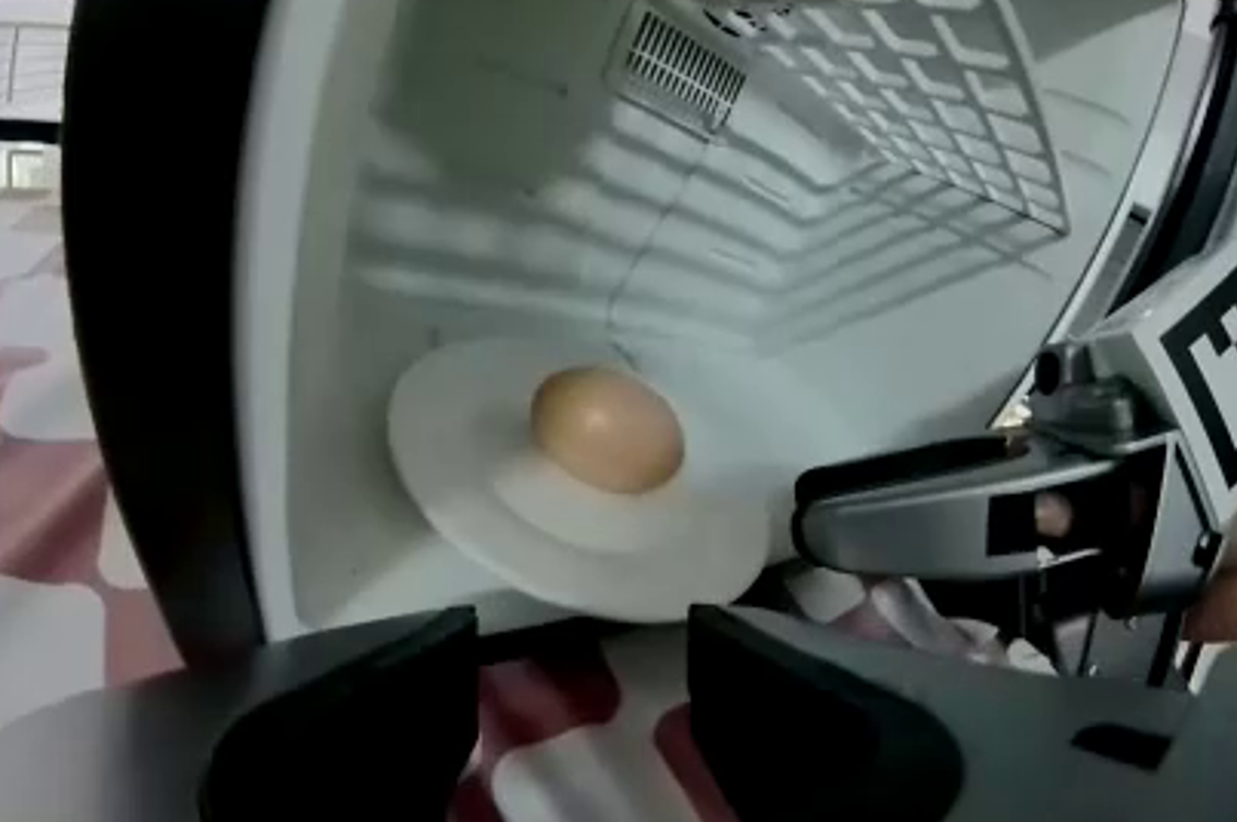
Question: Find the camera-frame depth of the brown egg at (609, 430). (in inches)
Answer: 5.9 inches

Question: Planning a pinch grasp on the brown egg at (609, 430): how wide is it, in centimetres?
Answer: 5.6 centimetres

